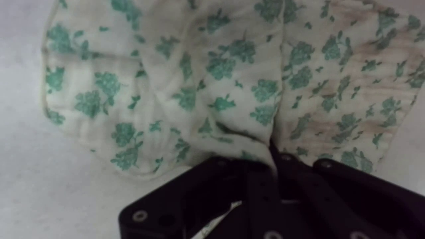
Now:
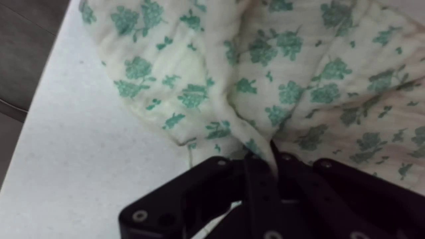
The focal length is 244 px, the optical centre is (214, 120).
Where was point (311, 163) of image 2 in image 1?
moved
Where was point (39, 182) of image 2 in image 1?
out of view
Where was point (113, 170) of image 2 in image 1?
out of view
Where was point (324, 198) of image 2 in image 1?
on the gripper
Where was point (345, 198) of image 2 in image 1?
on the gripper
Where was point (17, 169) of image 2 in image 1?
out of view
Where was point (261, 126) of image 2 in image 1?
moved
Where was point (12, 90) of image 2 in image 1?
out of view
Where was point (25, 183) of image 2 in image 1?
out of view
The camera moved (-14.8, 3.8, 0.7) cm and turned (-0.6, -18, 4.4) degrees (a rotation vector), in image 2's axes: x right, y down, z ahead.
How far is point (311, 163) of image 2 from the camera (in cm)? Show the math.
Match in image 1: it moved, so can't triangulate
Depth ≈ 17.4 cm
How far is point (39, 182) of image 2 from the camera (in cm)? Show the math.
Match in image 1: out of view, so can't triangulate
Depth ≈ 19.1 cm
